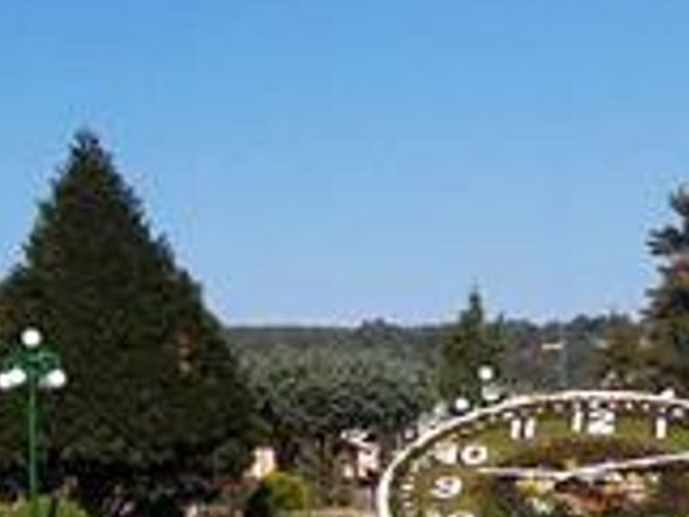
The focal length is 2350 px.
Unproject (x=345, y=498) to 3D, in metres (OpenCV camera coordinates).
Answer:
(0.02, 7.29, 71.54)

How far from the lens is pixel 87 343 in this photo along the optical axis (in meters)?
48.5

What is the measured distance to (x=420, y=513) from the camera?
3450 cm

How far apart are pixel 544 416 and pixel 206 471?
1573 centimetres

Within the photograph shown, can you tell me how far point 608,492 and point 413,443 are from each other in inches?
135

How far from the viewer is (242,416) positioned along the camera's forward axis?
4983 centimetres

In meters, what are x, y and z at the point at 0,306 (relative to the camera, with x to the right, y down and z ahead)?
(-7.32, 1.02, 50.75)

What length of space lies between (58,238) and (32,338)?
57.6 feet

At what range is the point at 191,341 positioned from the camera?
49209 mm

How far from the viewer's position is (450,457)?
35144 millimetres

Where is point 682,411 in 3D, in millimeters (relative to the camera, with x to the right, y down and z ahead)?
(5025, 2270, 34674)

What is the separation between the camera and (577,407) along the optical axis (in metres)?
35.1

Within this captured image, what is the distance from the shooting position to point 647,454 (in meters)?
33.9

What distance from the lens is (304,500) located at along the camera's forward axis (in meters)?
55.4

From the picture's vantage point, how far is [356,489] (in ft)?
251
